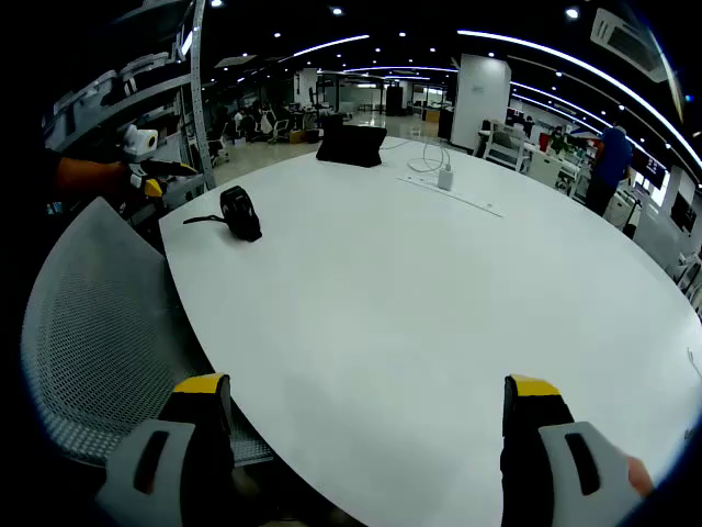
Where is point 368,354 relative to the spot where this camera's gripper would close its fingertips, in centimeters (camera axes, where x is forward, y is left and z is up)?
(11.0, -0.5, -2.7)

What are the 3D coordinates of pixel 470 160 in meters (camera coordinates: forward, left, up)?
(0.876, -0.491, 0.487)

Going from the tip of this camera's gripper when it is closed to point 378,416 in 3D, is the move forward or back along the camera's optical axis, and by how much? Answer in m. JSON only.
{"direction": "forward", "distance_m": 0.058}

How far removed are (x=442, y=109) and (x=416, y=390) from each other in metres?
6.04

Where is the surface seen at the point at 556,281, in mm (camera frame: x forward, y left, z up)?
(315, -362, -21)

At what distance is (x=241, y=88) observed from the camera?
378.0 cm

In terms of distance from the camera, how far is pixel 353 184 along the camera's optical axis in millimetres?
575

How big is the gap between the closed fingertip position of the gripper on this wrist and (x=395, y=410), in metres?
0.10

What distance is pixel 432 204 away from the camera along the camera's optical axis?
1.635 ft

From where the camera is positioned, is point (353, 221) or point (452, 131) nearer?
point (353, 221)

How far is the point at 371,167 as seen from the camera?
693 mm

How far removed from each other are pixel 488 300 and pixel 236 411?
13.34 inches

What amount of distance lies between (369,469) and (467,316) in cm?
21.1

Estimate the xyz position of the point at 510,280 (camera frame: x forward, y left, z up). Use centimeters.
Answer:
(31.8, -24.1, -1.7)

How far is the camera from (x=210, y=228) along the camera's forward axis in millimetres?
429

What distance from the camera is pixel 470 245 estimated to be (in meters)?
0.38

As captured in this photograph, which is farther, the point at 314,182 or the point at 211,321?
the point at 314,182

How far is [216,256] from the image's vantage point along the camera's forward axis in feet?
1.17

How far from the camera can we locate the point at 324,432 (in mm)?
171

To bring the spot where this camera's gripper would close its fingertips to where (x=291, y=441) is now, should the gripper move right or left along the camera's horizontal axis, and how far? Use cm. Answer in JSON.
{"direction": "left", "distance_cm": 6.6}

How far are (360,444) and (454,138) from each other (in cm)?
574.4

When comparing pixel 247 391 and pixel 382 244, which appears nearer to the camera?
pixel 247 391

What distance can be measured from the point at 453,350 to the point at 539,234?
0.42 meters

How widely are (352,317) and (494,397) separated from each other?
0.615 feet

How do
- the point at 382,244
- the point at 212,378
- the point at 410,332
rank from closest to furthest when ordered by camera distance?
the point at 212,378 < the point at 410,332 < the point at 382,244

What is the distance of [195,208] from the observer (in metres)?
0.52

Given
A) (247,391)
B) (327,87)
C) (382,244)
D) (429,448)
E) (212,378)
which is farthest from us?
(327,87)
